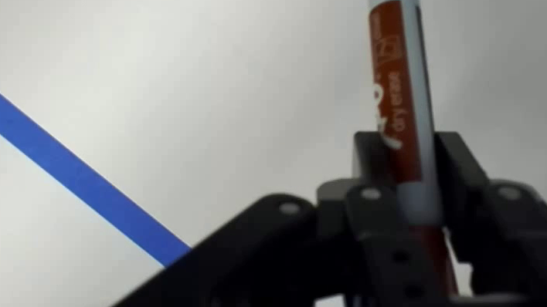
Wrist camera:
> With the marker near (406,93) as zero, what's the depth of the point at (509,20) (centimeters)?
16.1 cm.
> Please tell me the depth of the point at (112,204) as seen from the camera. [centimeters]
39.6 cm.
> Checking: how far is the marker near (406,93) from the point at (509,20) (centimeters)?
19.9 cm.
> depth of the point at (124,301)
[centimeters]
9.7 cm.
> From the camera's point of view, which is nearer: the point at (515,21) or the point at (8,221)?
The point at (515,21).
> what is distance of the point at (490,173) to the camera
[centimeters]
35.1 cm.
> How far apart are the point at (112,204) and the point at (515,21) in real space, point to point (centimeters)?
28.4 cm.
